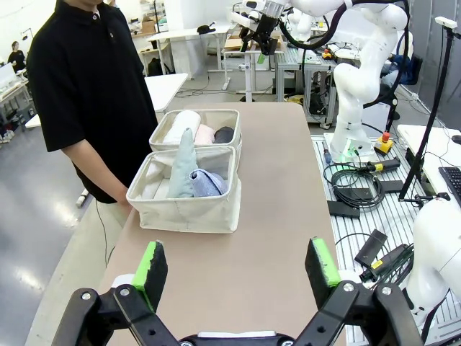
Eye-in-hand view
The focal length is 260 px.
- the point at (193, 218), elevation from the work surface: 5.4cm
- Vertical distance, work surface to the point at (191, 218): 5.4cm
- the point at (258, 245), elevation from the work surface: 0.0cm
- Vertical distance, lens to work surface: 56.2cm
